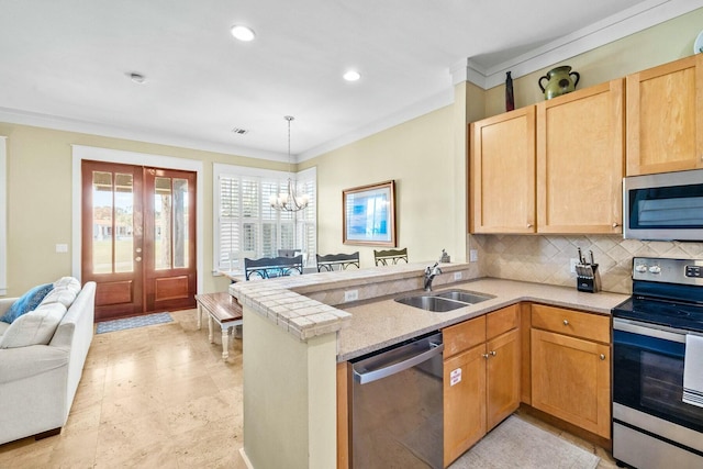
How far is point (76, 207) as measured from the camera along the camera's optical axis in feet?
14.1

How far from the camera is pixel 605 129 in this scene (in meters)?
2.09

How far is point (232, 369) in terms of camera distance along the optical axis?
3.02 metres

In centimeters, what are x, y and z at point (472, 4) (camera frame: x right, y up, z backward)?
(85, 160, -214)

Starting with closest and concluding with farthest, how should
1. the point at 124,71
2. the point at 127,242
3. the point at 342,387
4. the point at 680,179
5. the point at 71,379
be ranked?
the point at 342,387
the point at 680,179
the point at 71,379
the point at 124,71
the point at 127,242

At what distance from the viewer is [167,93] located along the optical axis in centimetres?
346

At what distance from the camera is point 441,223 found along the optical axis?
361cm

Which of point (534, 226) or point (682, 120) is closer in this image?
point (682, 120)

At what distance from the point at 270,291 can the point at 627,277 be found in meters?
2.53

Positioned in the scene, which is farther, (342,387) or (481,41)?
(481,41)

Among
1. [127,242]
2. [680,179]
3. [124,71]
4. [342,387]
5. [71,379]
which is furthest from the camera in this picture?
[127,242]

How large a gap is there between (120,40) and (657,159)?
13.0ft

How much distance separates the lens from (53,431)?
2.08m

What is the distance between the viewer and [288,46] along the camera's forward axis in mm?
2584

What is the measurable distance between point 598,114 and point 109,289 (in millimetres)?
6148

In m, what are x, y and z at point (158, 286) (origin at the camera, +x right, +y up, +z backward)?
(-3.16, -0.85, -5.02)

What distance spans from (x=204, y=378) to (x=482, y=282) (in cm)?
272

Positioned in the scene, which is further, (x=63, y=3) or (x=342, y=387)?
(x=63, y=3)

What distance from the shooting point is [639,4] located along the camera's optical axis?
2141 mm

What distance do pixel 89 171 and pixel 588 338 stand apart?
6.08 m

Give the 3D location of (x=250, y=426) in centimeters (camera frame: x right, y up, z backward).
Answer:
(-56, -107, -170)

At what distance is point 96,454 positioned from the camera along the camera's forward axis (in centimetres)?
190

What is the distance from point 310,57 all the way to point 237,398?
9.92 feet
